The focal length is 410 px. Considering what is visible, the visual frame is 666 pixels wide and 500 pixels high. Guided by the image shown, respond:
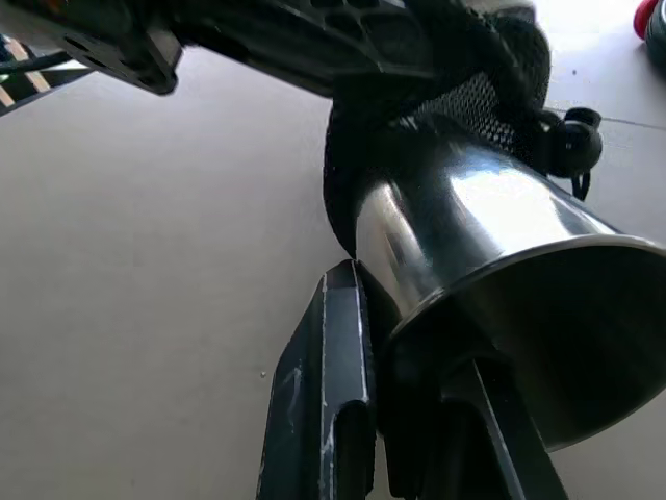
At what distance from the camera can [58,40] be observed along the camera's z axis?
0.099 m

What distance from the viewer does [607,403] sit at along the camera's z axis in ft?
0.244

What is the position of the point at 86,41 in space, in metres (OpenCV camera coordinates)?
(-0.057, -0.049, 0.096)

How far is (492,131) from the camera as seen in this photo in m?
0.123

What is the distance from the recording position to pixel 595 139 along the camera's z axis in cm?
11.5

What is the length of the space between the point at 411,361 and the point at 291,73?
0.243ft

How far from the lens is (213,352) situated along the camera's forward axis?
0.152 meters

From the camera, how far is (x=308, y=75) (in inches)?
3.89

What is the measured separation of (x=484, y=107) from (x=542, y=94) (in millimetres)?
17

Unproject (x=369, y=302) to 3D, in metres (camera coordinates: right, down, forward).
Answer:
(0.007, 0.009, 0.072)

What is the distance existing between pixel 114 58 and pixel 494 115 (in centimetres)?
10.3

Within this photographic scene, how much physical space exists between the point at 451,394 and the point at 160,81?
0.100 meters

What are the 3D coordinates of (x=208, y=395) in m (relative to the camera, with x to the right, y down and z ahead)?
(-0.041, 0.049, 0.138)

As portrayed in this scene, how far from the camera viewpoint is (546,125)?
0.380 feet

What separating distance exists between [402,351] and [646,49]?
27.7 centimetres

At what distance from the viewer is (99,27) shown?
91 millimetres

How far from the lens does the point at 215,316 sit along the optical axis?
165 mm
